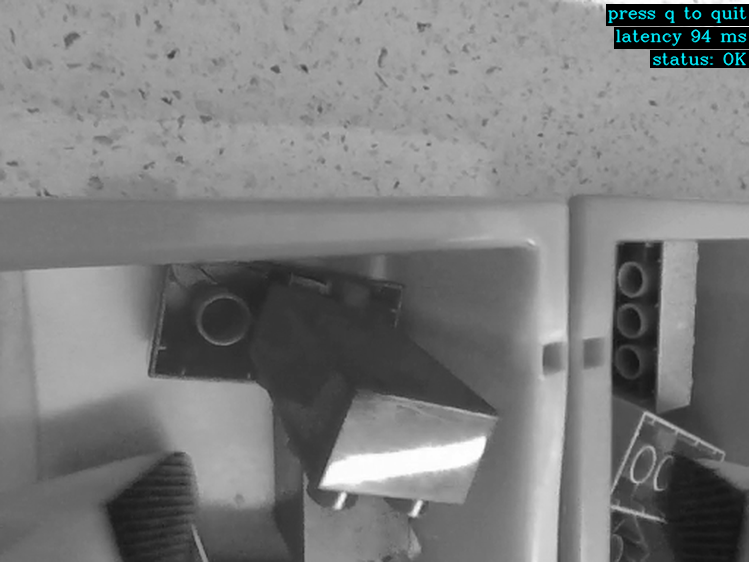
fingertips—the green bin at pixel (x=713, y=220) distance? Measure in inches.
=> 3.9
